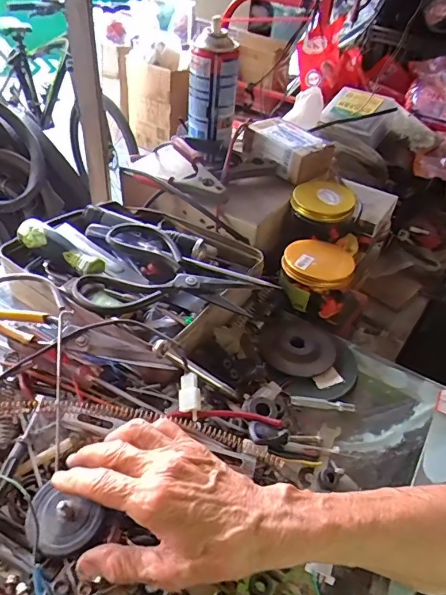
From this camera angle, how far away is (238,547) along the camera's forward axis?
0.909ft

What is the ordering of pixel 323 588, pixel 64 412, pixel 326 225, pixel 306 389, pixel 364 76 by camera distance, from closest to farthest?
pixel 323 588 < pixel 64 412 < pixel 306 389 < pixel 326 225 < pixel 364 76

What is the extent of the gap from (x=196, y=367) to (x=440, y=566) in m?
0.23

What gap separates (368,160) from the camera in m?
0.88

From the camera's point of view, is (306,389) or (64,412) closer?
(64,412)

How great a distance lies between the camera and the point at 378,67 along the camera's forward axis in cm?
108.9

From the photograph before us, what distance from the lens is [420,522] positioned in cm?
30.8

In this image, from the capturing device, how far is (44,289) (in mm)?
455

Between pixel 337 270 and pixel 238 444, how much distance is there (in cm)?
25.1

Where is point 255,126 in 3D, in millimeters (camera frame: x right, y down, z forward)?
(49, -257, 668)

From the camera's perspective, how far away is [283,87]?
138.1 centimetres

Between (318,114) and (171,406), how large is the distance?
2.538 ft

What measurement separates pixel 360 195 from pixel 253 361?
371mm

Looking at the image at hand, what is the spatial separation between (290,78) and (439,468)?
1.26m

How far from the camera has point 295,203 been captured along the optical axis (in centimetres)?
59.5

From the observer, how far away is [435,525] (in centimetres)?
31.0

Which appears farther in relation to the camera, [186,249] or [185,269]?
[186,249]

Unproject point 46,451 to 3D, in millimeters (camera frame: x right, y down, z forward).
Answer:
(-142, 123, 356)

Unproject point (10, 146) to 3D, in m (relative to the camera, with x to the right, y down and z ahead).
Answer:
(-1.024, -0.725, 2.137)

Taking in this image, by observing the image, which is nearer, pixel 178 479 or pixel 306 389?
pixel 178 479

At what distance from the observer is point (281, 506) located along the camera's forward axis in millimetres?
297

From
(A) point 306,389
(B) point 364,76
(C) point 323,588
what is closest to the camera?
(C) point 323,588

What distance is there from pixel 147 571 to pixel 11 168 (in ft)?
7.37
